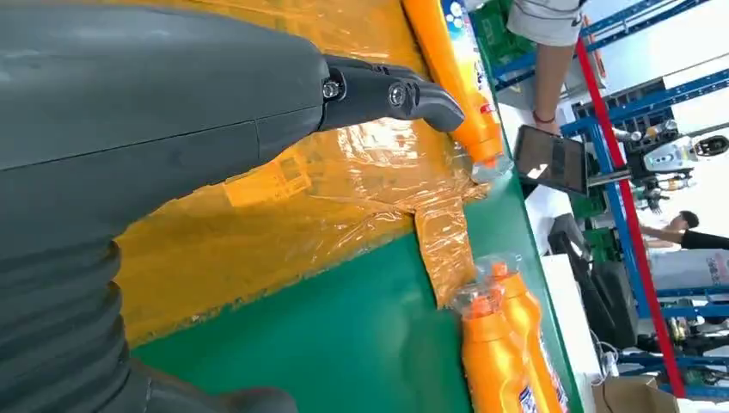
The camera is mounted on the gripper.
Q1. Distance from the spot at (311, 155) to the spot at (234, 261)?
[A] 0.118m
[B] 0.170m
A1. [A]

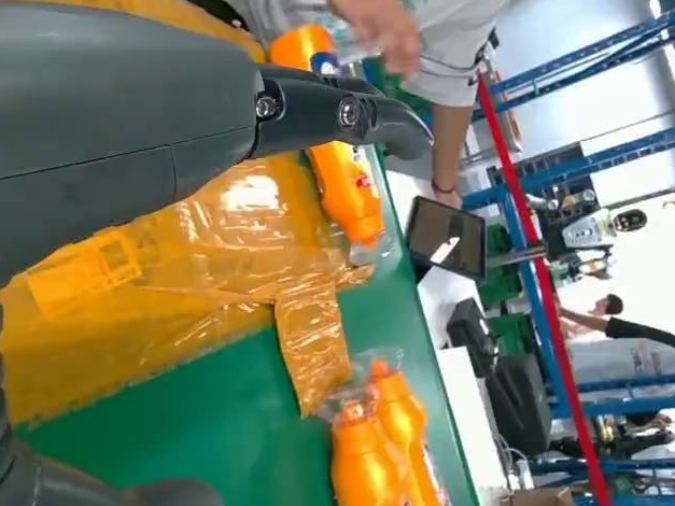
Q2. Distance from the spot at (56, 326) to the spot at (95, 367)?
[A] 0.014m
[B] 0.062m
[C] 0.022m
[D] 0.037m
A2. [D]

